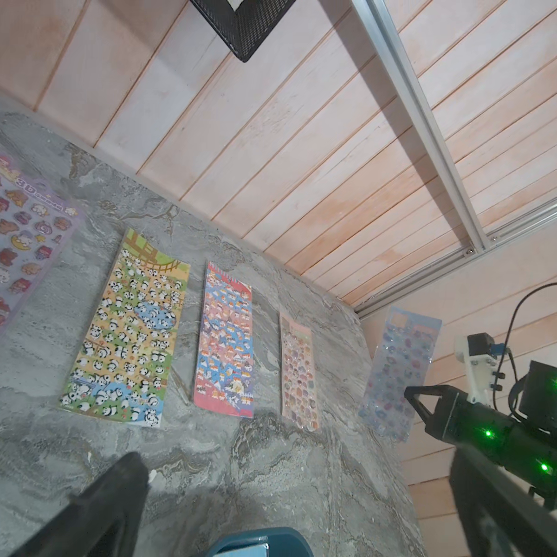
- Checking alignment with the panda sheet at (117,385): does the arm go left or right? Tell me briefly.
- Left, no doubt.
- I need the approach-axis distance from the fingertips to the panda sheet at (117,385). Tell me briefly.
- 17.9 centimeters ahead.
